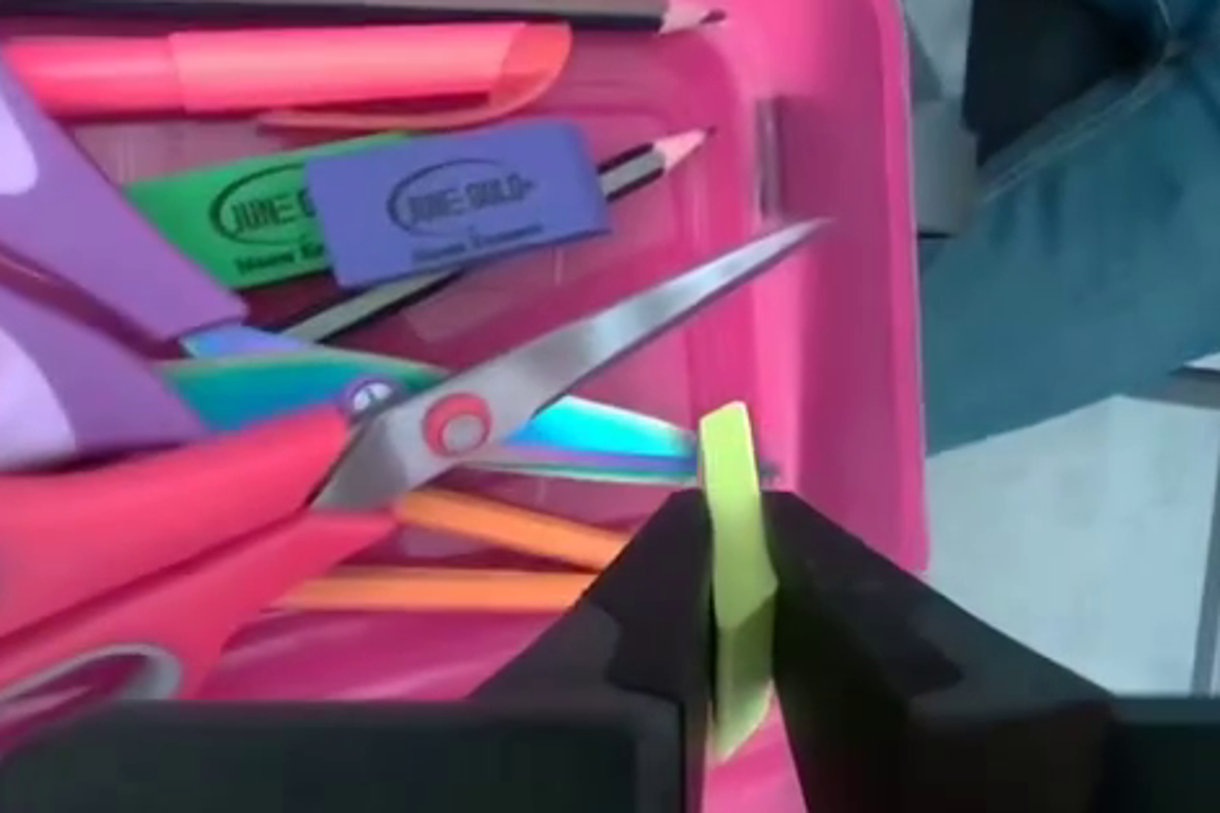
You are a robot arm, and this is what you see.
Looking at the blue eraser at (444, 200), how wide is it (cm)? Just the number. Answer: 2.0
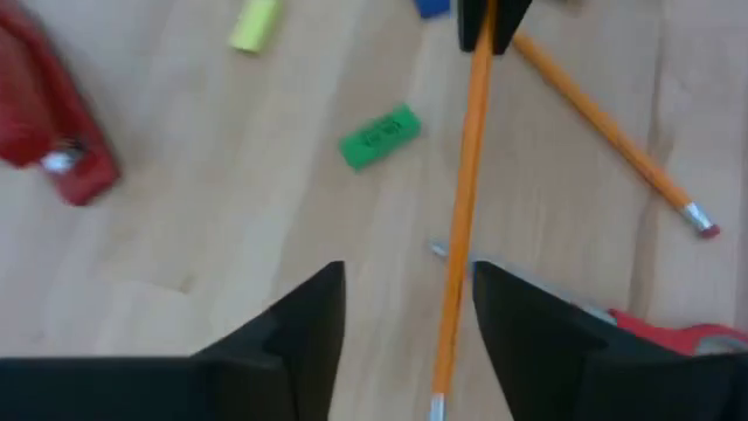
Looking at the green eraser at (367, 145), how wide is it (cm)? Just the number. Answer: 2.2
